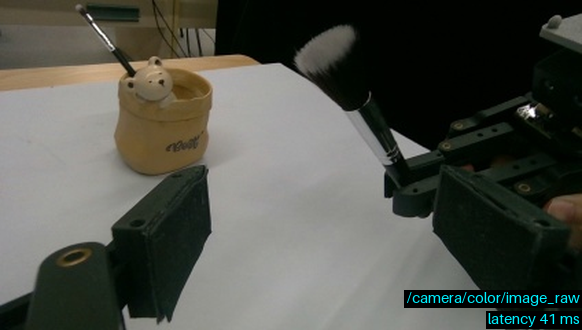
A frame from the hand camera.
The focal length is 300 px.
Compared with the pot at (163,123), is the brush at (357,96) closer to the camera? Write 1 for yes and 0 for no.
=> 1
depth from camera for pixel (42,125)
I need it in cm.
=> 29.2
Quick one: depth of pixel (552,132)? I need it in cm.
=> 17.5
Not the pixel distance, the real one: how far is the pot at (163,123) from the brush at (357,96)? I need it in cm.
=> 18.5
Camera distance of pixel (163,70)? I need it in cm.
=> 23.1
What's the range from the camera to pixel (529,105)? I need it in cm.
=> 19.3
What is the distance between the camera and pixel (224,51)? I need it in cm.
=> 149.5
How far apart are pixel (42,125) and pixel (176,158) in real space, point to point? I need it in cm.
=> 14.4
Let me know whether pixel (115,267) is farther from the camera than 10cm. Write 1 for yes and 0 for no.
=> 0
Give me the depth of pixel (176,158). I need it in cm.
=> 27.6
